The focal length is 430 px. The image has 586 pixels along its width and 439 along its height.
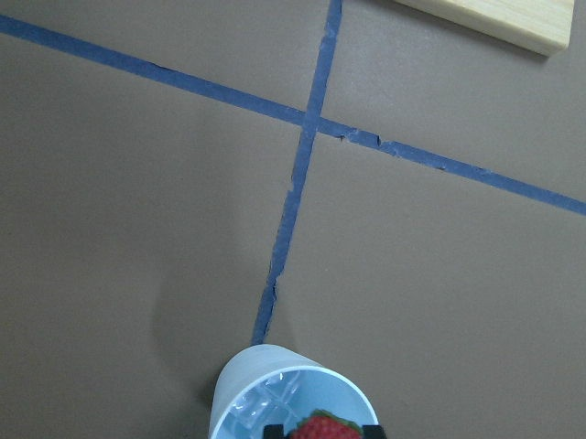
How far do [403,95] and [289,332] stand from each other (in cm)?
17.5

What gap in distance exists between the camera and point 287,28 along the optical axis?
27.2 centimetres

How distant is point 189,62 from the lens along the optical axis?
257mm

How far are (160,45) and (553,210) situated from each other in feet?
0.974

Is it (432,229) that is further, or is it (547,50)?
(547,50)

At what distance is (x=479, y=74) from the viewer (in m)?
0.306

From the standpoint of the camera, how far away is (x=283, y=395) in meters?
0.258

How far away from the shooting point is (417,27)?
295mm

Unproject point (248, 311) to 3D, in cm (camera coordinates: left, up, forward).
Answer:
(2.7, -5.5, 26.0)

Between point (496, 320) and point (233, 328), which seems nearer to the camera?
point (233, 328)

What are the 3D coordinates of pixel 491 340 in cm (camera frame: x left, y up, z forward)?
(-14.0, -8.4, 30.1)

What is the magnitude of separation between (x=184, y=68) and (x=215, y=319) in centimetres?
15.2

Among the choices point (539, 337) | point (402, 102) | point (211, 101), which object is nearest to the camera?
point (211, 101)

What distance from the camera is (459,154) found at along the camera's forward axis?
299 mm

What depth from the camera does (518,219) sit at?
1.016ft

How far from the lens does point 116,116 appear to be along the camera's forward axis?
24.6cm

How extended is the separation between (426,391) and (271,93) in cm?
22.2
